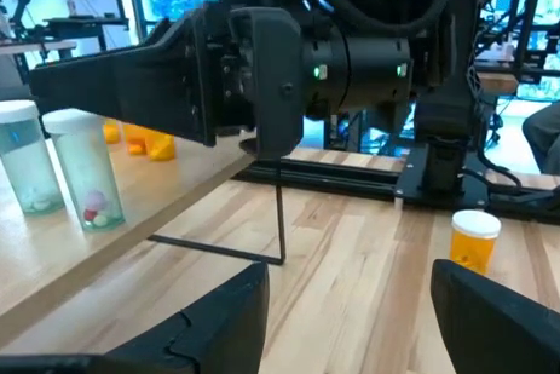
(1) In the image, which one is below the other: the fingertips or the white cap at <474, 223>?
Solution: The fingertips
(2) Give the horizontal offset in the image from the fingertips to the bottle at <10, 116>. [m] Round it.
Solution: Left: 0.17 metres
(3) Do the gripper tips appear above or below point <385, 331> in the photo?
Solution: Above
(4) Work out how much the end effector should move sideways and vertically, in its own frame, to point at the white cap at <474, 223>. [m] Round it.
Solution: Right: 0.15 metres and down: 0.09 metres
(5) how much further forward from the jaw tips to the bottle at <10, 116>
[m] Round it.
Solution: 0.11 metres
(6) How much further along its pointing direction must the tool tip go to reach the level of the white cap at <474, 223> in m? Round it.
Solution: 0.26 metres
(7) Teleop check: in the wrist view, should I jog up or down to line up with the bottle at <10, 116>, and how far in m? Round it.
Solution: Up: 0.03 metres
